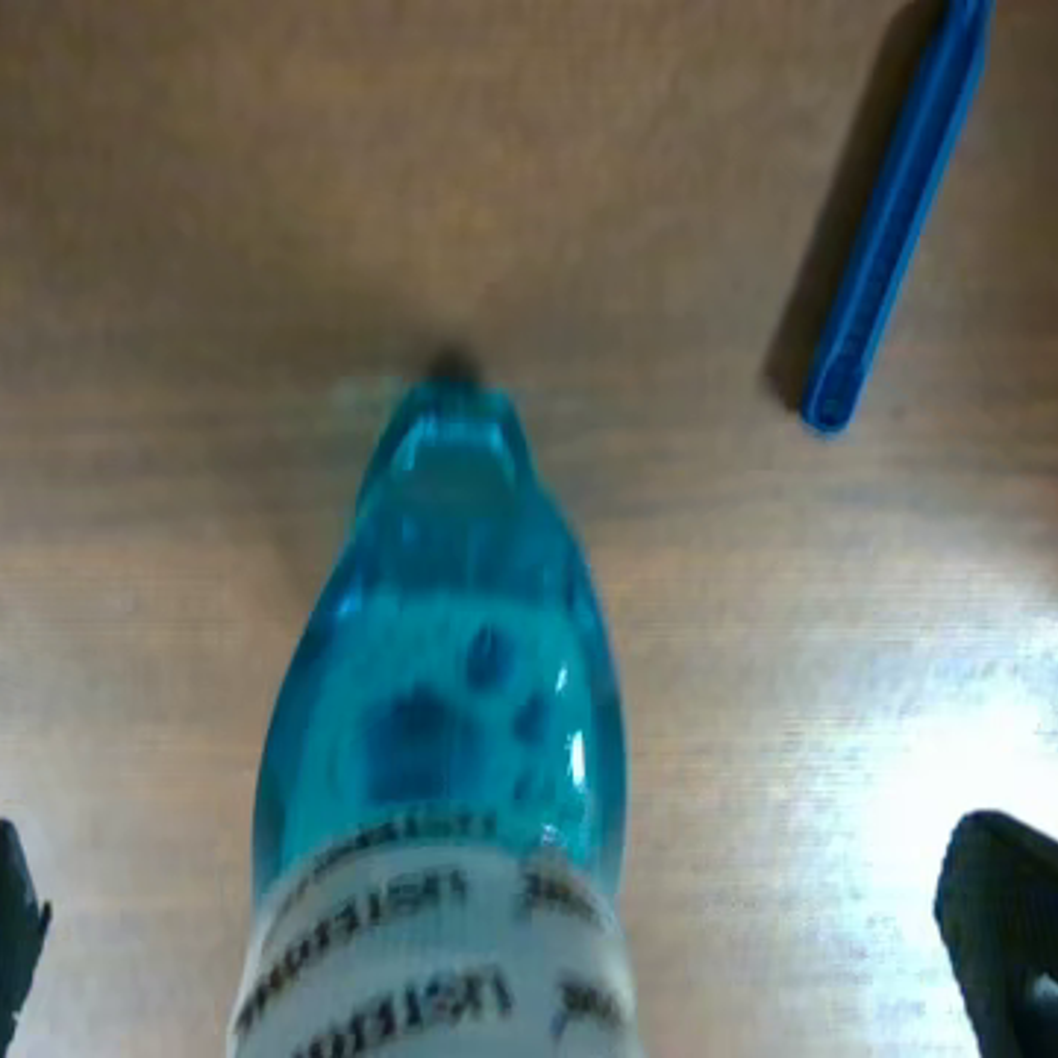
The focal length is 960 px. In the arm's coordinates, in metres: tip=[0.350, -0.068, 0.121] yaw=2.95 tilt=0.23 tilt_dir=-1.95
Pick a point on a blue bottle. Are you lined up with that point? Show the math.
Blue bottle: pixel (448, 709)
Spot straight below the gripper: (470, 545)
Offset right in the image ≈ -0.004 m
Offset up in the image ≈ 0.019 m, after correcting for the viewing angle (in raw pixels, the point is below the landing spot)
Image right, in the arm's axes = (cos(yaw), sin(yaw)) = (cos(2.95), sin(2.95)) = (-0.982, 0.190)
Image up, in the arm's axes = (-sin(yaw), cos(yaw)) = (-0.190, -0.982)
Move = offset right × image right + offset up × image up = -0.004 × (-0.982, 0.190) + 0.019 × (-0.190, -0.982) = (0.000, -0.019) m
Goal = tip + move = (0.350, -0.068) + (0.000, -0.019) = (0.350, -0.087) m
Length of the move = √(0.000² + (-0.019)²) = 0.019 m
Lined up (within 0.02 m)? 0.019 < 0.02, so yes
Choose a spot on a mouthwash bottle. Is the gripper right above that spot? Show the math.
Mouthwash bottle: pixel (442, 792)
Spot straight below the gripper: (470, 545)
Offset right in the image ≈ -0.005 m
Offset up in the image ≈ 0.013 m, after correcting for the viewing angle (in raw pixels, the point is below the landing spot)
Image right, in the arm's axes = (cos(yaw), sin(yaw)) = (cos(2.95), sin(2.95)) = (-0.982, 0.190)
Image up, in the arm's axes = (-sin(yaw), cos(yaw)) = (-0.190, -0.982)
Move = offset right × image right + offset up × image up = -0.005 × (-0.982, 0.190) + 0.013 × (-0.190, -0.982) = (0.002, -0.014) m
Goal = tip + move = (0.350, -0.068) + (0.002, -0.014) = (0.352, -0.082) m
Length of the move = √(0.002² + (-0.014)²) = 0.014 m
Lined up (within 0.02 m)? 0.014 < 0.02, so yes
